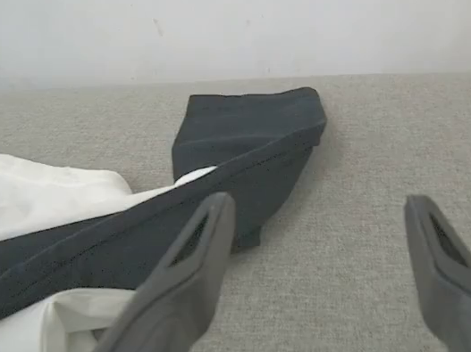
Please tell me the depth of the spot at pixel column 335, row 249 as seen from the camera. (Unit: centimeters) 22.8 cm
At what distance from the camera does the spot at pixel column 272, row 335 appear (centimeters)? 20.1 cm
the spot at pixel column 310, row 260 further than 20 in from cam No
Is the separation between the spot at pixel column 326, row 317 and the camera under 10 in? Yes
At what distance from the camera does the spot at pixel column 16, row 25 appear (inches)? 22.5 in
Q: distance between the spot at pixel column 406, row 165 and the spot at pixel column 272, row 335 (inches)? 5.3 in
